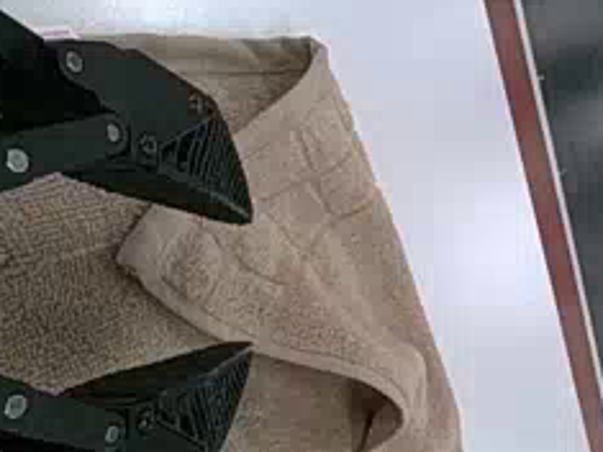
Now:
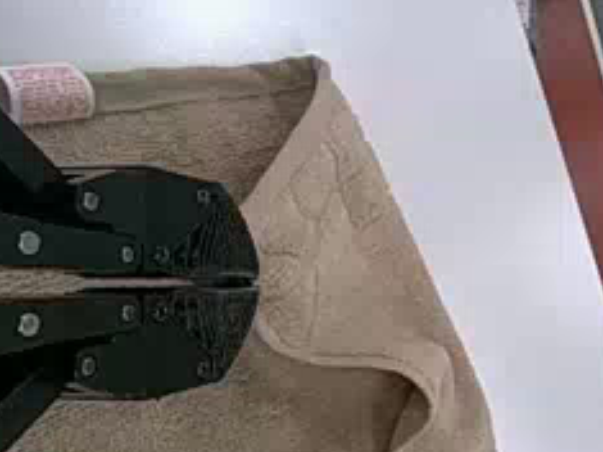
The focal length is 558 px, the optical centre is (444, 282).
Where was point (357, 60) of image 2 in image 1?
[337, 44]
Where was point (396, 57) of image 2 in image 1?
[374, 45]
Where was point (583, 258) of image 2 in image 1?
[535, 257]
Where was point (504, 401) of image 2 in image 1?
[464, 397]
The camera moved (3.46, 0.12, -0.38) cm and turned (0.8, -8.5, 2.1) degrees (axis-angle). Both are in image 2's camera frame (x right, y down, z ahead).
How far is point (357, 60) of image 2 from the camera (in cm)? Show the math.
Same point in image 1: (337, 44)
Lens distortion: small
With the camera's turn undone = (337, 44) rotated by (-0.8, 8.5, -2.1) degrees = (413, 60)
Parallax in x = 413 - 357 = 56 px
Pixels from centre = 413 - 444 = -31 px
Depth = (focal length · move right - pixels from centre · move ahead) / parallax = (558 · 3.46 - (-31) · (-0.38)) / 56 = (1930.68 - 11.78) / 56 = 1918.9 / 56 = 34.3 cm
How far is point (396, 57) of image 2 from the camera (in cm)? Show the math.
Same point in image 1: (374, 45)
Lens distortion: small
With the camera's turn undone = (374, 45) rotated by (-0.8, 8.5, -2.1) degrees = (449, 57)
Parallax in x = 449 - 396 = 53 px
Pixels from centre = 449 - 444 = 5 px
Depth = (focal length · move right - pixels from centre · move ahead) / parallax = (558 · 3.46 - 5 · (-0.38)) / 53 = (1930.68 - (-1.9)) / 53 = 1932.58 / 53 = 36.5 cm
